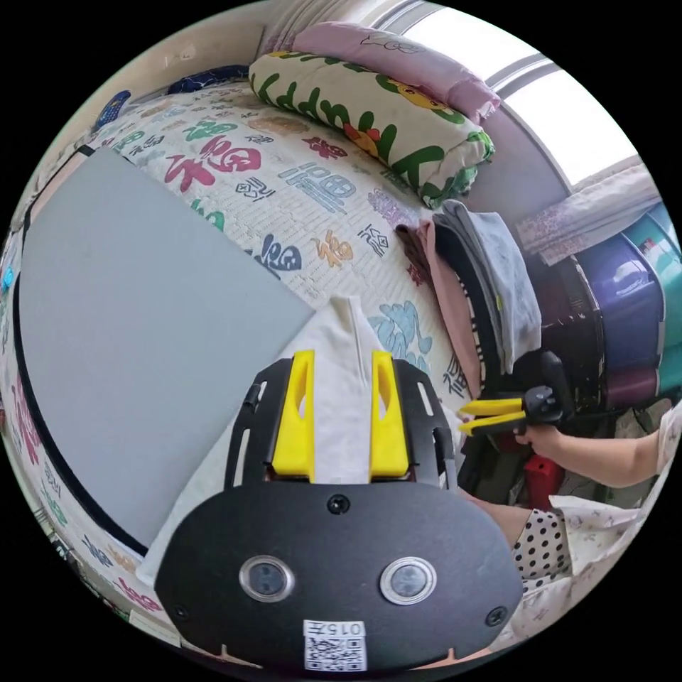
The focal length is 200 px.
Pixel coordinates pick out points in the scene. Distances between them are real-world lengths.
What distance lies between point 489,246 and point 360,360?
14.53 inches

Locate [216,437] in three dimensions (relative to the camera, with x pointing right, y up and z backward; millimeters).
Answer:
(-140, -98, -184)

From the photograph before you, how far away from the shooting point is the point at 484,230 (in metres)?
0.349

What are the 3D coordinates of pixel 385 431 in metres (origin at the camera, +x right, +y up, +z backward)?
(0.016, -0.032, -0.073)

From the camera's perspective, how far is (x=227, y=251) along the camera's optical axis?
22.6 centimetres

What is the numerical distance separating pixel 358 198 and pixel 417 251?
17.1 cm

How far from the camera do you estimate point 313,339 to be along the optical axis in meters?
0.234

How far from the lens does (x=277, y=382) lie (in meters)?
0.094

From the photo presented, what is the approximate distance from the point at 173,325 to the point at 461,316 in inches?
18.77

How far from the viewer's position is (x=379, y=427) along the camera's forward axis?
0.075 metres

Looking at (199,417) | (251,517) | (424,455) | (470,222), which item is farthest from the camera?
(470,222)

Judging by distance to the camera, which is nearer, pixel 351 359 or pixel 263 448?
pixel 263 448

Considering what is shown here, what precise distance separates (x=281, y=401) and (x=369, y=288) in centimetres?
27.0

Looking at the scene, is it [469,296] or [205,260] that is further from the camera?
[469,296]

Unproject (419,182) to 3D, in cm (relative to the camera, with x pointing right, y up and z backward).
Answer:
(21.6, 46.7, -42.4)

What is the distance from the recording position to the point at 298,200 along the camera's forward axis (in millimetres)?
294

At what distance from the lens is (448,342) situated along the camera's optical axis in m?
0.382

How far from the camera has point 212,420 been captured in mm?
186

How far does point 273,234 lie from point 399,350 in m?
0.270

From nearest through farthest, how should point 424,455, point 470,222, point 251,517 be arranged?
point 251,517 → point 424,455 → point 470,222

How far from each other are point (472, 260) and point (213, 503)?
0.456 meters

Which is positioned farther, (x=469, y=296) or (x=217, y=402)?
(x=469, y=296)

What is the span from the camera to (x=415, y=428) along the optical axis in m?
0.073
